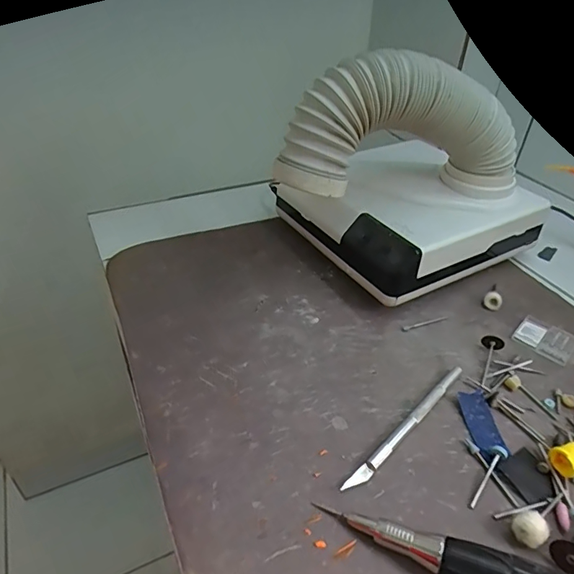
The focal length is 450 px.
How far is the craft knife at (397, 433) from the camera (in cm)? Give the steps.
Edge pixels: (461, 368), (343, 491)
Actual span across the line of sight ≈ 11.8 cm
Span in pixels = sqrt((461 - 343)^2 + (491 - 368)^2) = 170 px
Distance from the camera = focal length * actual span / span in pixels = 450 * 11.8 / 170 = 31.2 cm
